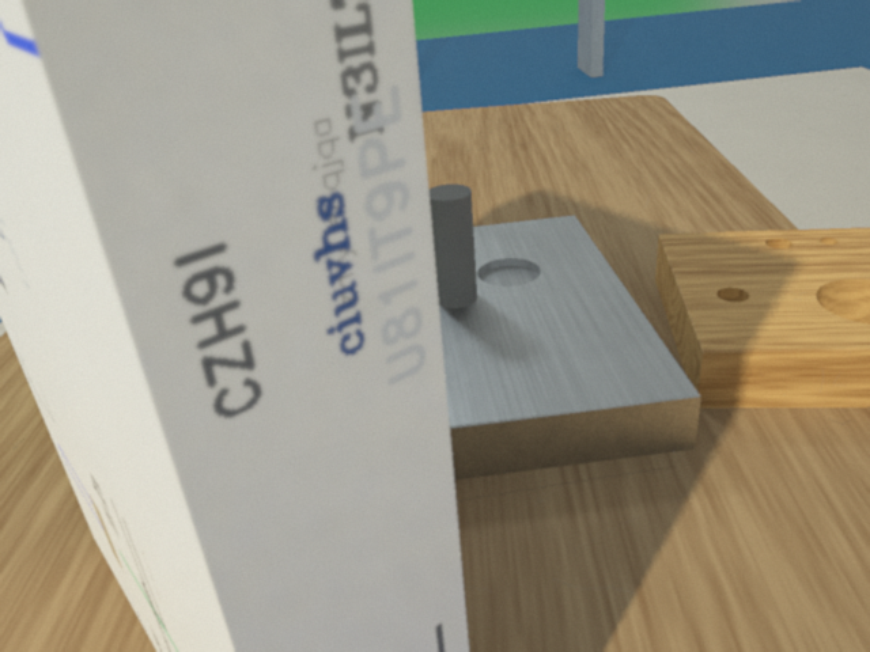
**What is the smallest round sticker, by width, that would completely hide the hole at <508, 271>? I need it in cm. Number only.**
3

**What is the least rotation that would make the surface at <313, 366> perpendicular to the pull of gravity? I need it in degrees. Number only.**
90

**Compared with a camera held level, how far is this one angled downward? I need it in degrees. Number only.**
30

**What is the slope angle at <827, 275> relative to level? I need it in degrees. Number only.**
1

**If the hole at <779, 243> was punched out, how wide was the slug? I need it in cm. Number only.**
1

